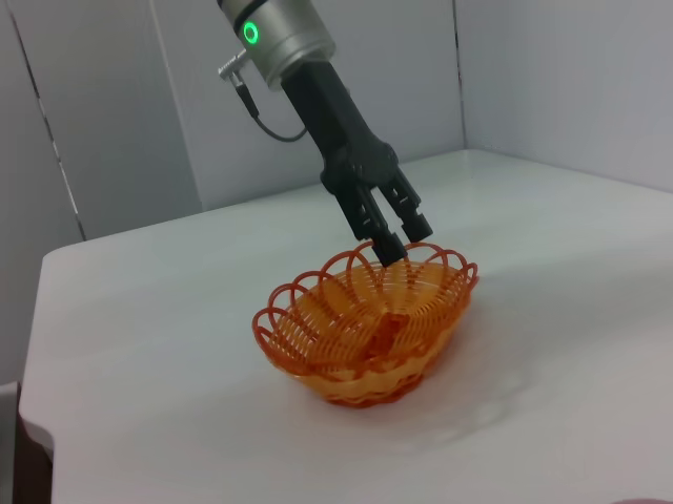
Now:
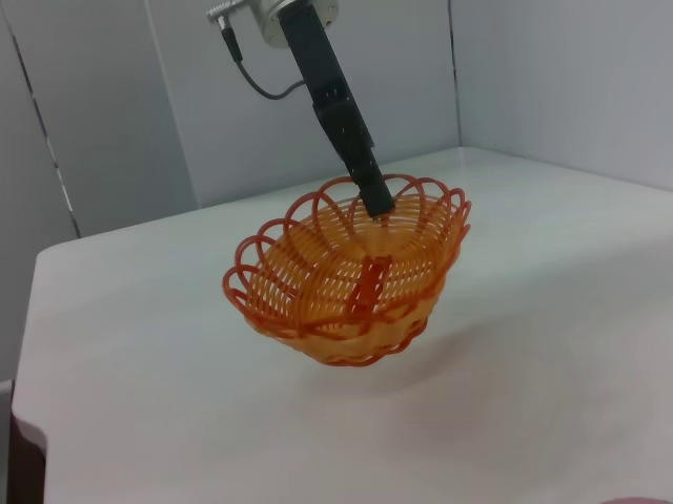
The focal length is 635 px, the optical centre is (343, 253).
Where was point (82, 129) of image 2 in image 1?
[88, 132]
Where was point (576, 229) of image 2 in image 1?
[581, 232]
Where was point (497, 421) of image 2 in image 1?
[503, 425]
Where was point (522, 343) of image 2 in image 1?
[527, 347]
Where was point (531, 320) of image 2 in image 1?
[536, 324]
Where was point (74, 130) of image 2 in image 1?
[79, 133]
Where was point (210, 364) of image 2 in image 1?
[217, 367]
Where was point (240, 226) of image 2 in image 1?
[245, 228]
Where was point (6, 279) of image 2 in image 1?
[12, 281]
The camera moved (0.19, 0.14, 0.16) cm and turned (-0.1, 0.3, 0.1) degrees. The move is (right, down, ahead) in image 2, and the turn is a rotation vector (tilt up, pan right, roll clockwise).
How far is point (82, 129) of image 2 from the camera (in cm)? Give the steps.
Match in image 1: (88, 132)
Lens distortion: small
Without the rotation = (88, 132) rotated by (0.1, -0.3, -0.1) degrees = (84, 131)
Shift in x = 84 - 82 = 2 px, too small to triangulate
Depth ≈ 96.5 cm
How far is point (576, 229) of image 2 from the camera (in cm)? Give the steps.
Match in image 1: (581, 232)
Lens distortion: small
Without the rotation = (581, 232) rotated by (0.1, -0.3, -0.1) degrees = (577, 231)
Shift in y = 231 - 229 = 2 px, too small to triangulate
Depth ≈ 56.6 cm
